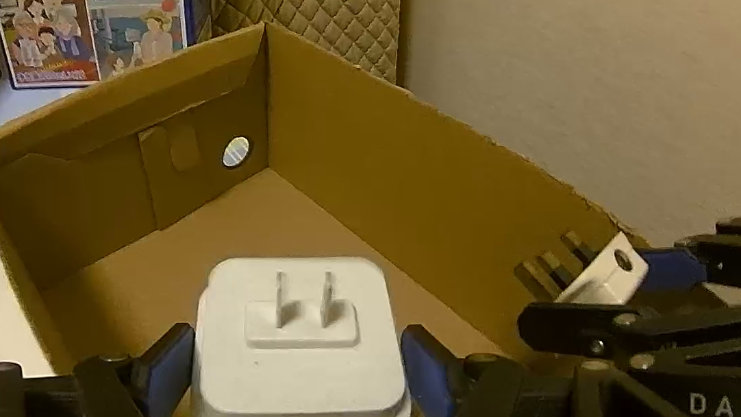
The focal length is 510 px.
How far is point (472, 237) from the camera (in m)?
0.281
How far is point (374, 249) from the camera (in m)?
0.360
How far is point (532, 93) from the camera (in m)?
0.723
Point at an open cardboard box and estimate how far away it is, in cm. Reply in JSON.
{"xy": [451, 178], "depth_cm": 27.2}
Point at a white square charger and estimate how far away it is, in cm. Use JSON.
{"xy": [299, 356], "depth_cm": 12.8}
